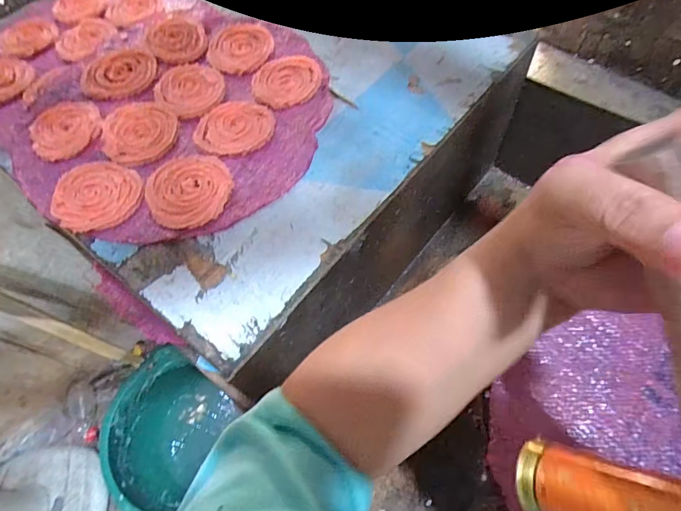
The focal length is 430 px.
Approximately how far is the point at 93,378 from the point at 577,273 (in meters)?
1.457

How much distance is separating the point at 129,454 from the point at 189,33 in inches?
43.91

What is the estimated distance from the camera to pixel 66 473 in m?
1.178

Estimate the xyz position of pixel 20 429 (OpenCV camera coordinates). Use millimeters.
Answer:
(-913, 495, 1217)

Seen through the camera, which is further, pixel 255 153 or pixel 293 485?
pixel 255 153

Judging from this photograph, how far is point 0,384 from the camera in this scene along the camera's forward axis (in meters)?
1.070

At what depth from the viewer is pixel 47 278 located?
966 mm

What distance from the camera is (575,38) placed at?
26.65 inches

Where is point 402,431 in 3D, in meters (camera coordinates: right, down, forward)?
(0.034, 0.097, 0.235)

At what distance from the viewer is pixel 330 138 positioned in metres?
0.453

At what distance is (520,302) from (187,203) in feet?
1.051

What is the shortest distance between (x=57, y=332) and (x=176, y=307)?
941mm

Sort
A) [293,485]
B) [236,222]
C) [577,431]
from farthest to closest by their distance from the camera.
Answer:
[236,222] > [577,431] > [293,485]

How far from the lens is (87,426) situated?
4.164 feet

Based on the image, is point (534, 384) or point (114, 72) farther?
point (114, 72)

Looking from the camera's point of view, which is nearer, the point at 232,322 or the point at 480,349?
the point at 480,349

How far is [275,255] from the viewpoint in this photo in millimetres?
389

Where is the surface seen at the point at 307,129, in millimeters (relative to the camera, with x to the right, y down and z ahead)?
(-36, -136, 459)

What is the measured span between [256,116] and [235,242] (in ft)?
0.515

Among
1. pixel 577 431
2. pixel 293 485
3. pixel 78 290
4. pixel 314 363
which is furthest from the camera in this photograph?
pixel 78 290

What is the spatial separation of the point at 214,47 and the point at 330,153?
22.1 cm

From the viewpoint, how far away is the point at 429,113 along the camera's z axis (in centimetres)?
45.9

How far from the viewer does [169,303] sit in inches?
14.57
